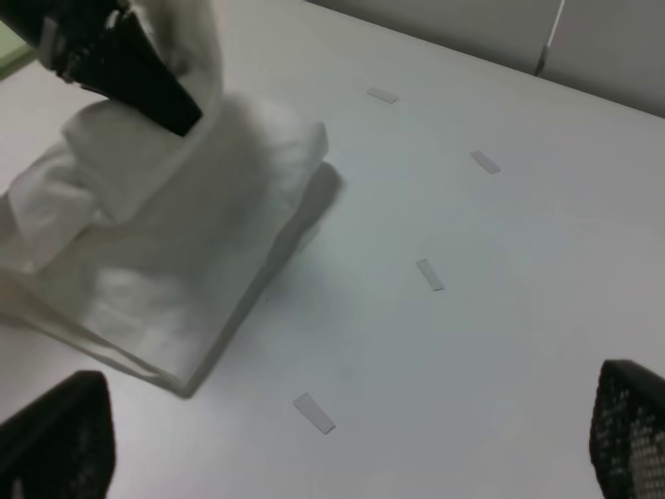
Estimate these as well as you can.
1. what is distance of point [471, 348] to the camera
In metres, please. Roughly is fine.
around 0.42 metres
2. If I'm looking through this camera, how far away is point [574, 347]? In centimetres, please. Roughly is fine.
around 42 centimetres
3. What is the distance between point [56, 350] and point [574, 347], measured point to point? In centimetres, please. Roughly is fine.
around 34 centimetres
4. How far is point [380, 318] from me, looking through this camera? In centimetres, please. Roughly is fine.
around 43 centimetres
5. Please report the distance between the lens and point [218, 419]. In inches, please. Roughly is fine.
around 15 inches
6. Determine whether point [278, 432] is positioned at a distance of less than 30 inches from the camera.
yes
